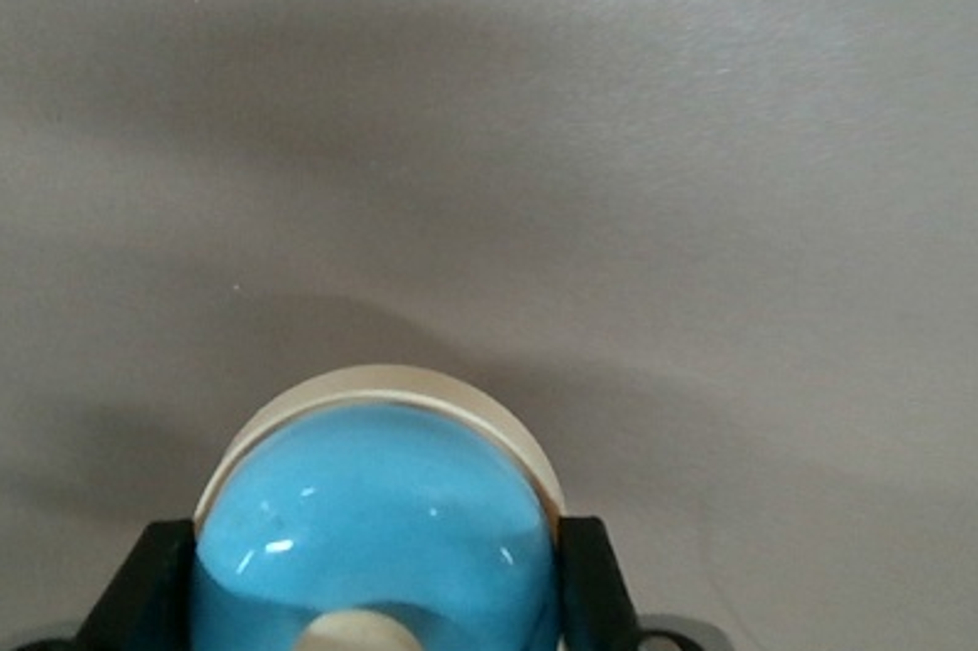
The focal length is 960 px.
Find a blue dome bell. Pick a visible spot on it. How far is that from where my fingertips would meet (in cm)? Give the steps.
Where the fingertips would meet: at (373, 561), depth ≈ 16.4 cm
Blue dome bell: at (375, 593), depth ≈ 12.6 cm
Ahead = object depth - fingertip depth = 12.6 - 16.4 = -3.8 cm
Right of the fingertips ≈ 0.3 cm
Down from the fingertips ≈ -1.0 cm
Straight-line distance = sqrt(ahead^2 + right^2 + down^2) = sqrt((-3.8)^2 + 0.3^2 + (-1.0)^2) = 3.9 cm
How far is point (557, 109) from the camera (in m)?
0.198
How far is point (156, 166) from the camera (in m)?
0.202
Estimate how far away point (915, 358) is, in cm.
20.6
